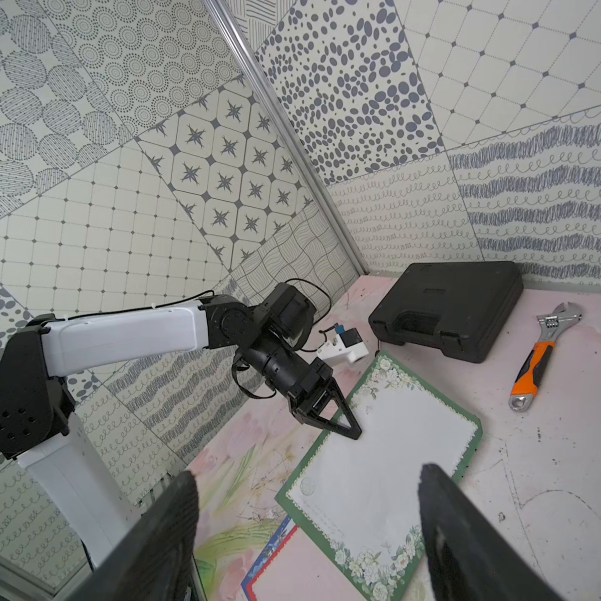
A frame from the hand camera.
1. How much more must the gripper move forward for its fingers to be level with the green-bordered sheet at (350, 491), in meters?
0.236
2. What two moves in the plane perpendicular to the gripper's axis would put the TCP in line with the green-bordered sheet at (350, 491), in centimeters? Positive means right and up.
[6.0, -34.0]
